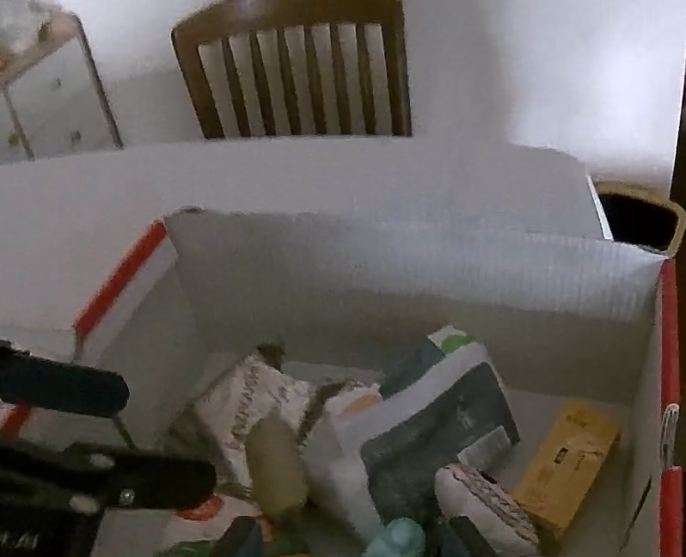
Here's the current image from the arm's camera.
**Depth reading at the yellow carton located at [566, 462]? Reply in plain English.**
11.0 inches from the camera.

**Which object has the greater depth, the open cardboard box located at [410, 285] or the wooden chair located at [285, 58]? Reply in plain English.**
The wooden chair is the farther one.

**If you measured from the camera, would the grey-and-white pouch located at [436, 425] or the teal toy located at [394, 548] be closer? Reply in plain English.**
The teal toy is nearer.

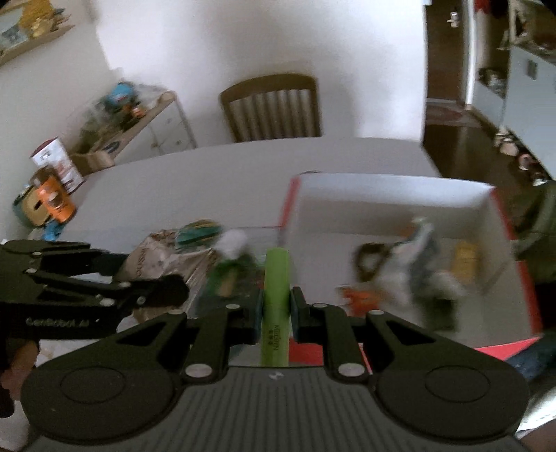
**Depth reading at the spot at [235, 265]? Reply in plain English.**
14.6 inches from the camera.

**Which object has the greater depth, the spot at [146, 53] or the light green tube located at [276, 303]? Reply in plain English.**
The spot at [146, 53] is the farther one.

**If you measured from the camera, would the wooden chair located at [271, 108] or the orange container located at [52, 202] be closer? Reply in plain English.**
The orange container is nearer.

